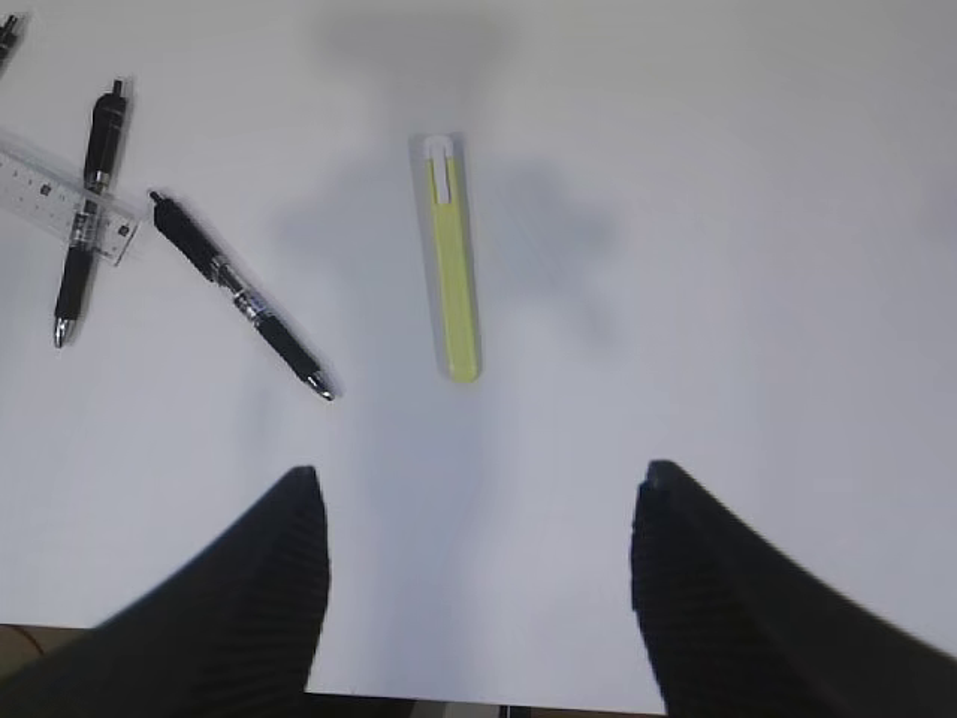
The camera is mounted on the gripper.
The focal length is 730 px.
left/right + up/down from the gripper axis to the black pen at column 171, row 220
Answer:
Go 6.1 inches to the left and 1.4 inches down.
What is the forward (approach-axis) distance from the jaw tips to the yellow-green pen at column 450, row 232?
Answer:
Roughly 10.4 inches.
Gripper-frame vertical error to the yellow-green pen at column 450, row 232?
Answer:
It's 1.4 inches down.
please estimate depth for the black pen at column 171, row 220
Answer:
15.4 inches or so.
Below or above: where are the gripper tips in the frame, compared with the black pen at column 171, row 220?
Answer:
The gripper tips appear below the black pen at column 171, row 220 in the frame.
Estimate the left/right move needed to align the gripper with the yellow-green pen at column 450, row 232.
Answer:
Approximately 0.3 inches to the left.
